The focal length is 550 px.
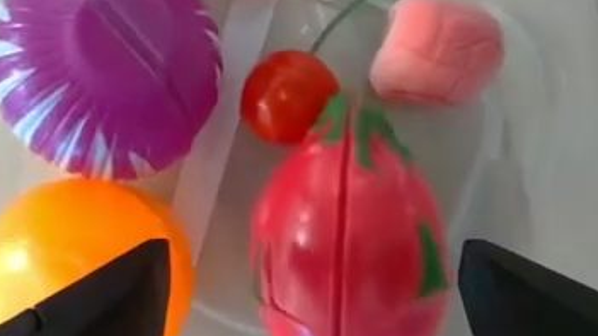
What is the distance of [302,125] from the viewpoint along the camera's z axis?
0.458 ft

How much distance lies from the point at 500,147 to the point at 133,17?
0.103 m

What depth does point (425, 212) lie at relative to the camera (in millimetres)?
117

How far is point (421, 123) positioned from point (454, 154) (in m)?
0.012

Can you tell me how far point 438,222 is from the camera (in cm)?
12.1

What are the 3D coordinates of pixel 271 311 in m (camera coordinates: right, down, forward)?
(-0.006, 0.031, 0.118)

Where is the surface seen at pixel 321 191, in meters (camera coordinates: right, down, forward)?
(0.004, 0.005, 0.112)

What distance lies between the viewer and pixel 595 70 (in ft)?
0.504

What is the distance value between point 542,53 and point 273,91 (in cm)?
7.6

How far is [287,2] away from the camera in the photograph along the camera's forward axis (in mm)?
154

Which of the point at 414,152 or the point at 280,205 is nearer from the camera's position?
the point at 280,205

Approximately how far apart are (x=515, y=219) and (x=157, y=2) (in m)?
0.111

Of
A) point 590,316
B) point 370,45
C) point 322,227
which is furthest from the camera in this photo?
point 370,45

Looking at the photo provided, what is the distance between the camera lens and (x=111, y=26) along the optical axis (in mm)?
116

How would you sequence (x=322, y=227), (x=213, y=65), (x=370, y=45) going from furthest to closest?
(x=370, y=45) → (x=213, y=65) → (x=322, y=227)

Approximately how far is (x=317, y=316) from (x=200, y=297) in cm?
6.0

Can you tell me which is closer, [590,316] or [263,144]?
[590,316]

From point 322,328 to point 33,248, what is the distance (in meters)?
0.069

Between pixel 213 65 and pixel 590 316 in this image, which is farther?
pixel 213 65

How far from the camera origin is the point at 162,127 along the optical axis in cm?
12.4

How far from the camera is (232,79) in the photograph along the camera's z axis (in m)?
0.154

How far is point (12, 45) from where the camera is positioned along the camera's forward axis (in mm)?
114

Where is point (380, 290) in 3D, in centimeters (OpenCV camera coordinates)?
(1.6, 2.5, 11.1)
